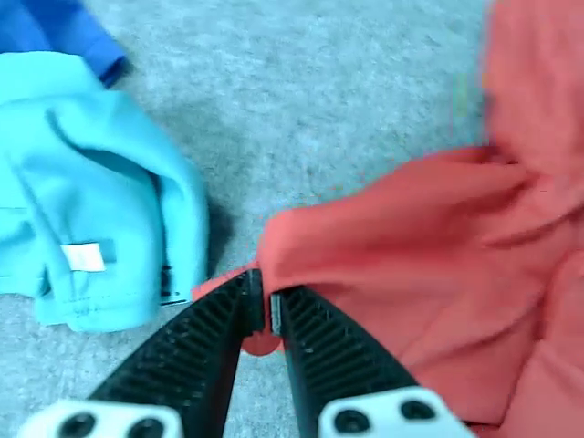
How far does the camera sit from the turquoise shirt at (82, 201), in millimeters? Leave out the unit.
195
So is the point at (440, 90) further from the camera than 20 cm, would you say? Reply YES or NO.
YES
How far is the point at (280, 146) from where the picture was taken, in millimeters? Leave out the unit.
244
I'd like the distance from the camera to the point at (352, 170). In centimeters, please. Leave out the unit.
24.7
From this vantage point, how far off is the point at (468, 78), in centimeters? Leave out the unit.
25.5
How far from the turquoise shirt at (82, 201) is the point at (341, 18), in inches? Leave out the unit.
7.1
